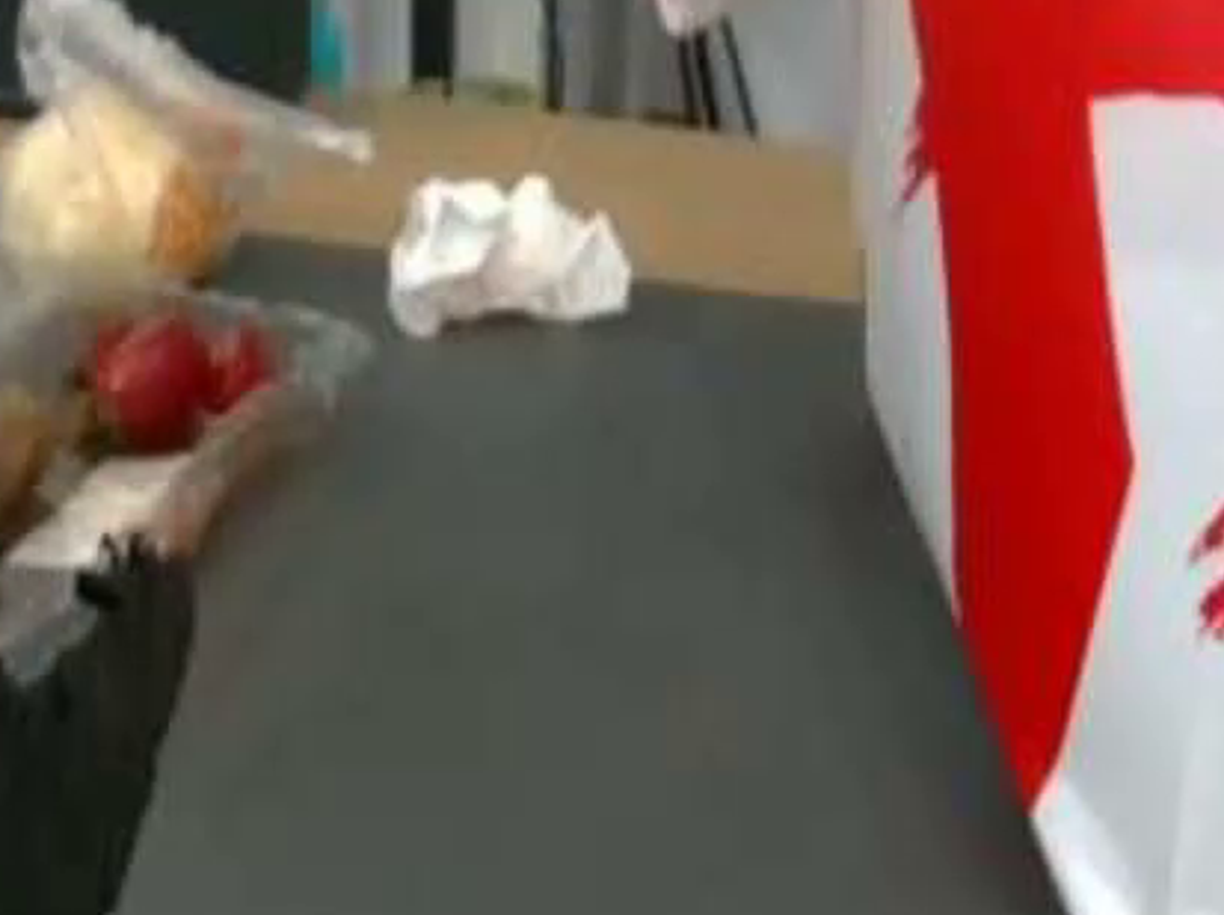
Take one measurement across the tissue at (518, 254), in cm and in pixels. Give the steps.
Actual span: about 8.9 cm
Edge pixels: (393, 258), (625, 251)
Span in pixels = sqrt((625 - 393)^2 + (258 - 251)^2) = 232 px
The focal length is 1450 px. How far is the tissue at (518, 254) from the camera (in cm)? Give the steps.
Distance = focal length * actual span / span in pixels = 1450 * 8.9 / 232 = 55.6 cm
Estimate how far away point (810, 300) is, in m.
0.617
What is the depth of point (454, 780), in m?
0.335
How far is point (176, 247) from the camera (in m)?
0.524
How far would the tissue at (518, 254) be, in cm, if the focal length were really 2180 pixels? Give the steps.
Distance = focal length * actual span / span in pixels = 2180 * 8.9 / 232 = 83.6 cm
